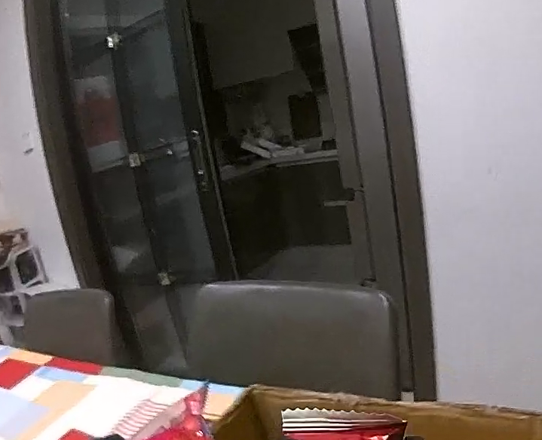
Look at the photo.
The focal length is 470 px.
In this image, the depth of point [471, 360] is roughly 1.24 metres.
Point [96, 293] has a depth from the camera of 0.88 metres.
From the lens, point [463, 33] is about 1.03 metres away.
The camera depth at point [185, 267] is 1.84 metres.
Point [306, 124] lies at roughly 3.90 metres from the camera.
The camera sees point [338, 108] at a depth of 1.51 metres.
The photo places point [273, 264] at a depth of 3.44 metres.
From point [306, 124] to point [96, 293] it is 3.23 metres.
